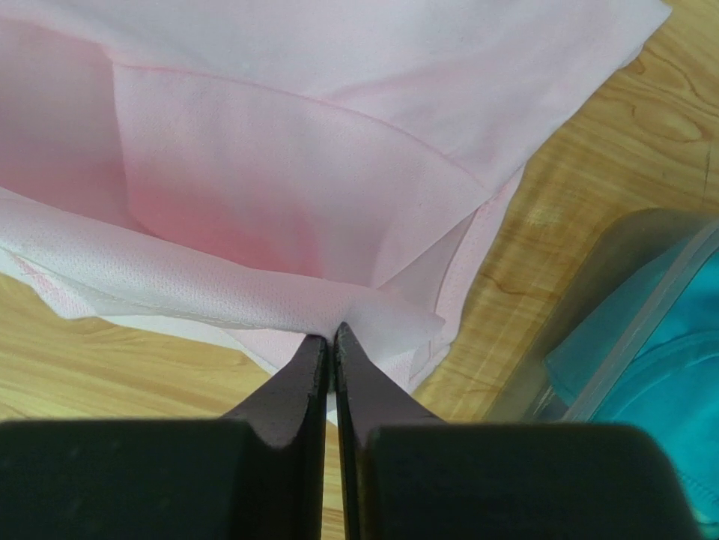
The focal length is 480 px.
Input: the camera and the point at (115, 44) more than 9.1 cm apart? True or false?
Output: True
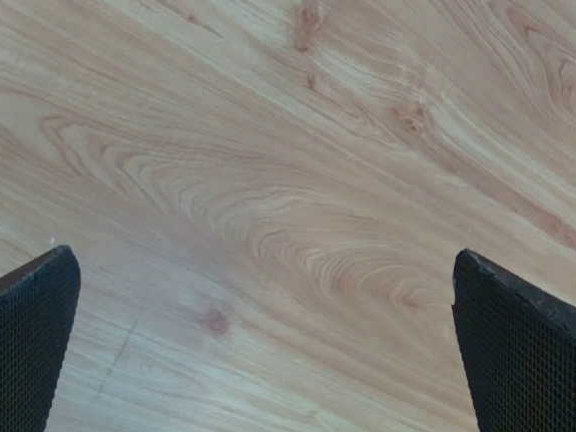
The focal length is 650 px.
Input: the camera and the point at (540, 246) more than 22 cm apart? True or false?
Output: True
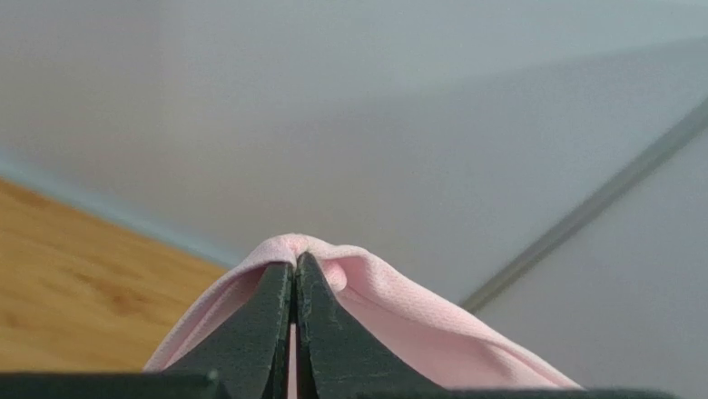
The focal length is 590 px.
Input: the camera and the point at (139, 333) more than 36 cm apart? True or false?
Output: True
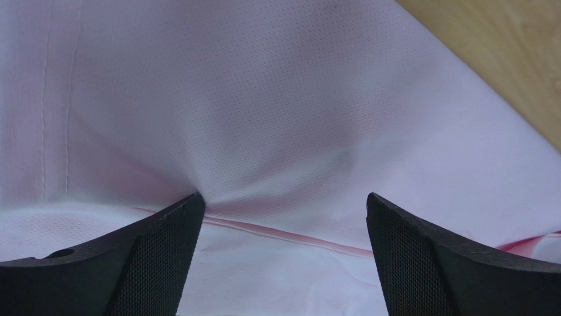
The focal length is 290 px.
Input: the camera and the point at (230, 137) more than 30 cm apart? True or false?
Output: False
